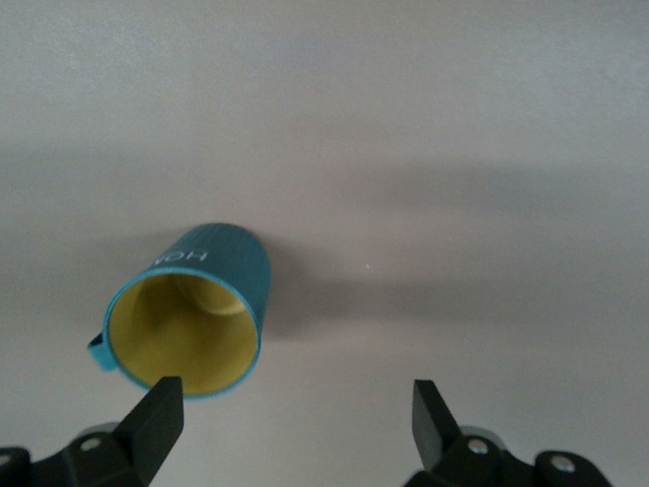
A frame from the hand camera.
Lining my fingers up with the cup at (188, 320) takes a sideways move of 9.1 cm left.
From where the picture was taken, the cup at (188, 320) is about 29.0 cm away.
